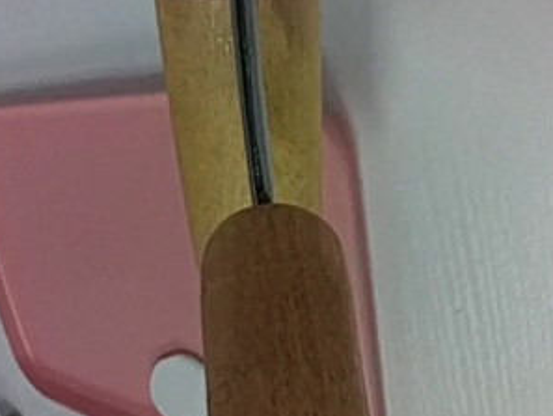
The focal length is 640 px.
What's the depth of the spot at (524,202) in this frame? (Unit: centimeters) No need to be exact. Roughly 22 centimeters
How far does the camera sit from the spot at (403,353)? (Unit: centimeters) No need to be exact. Roughly 27 centimeters
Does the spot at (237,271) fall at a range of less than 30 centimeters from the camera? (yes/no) Yes
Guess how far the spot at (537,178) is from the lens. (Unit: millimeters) Roughly 212 millimeters
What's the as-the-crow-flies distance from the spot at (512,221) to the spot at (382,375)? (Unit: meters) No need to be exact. Roughly 0.10 meters
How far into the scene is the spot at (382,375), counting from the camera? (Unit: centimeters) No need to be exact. Roughly 28 centimeters
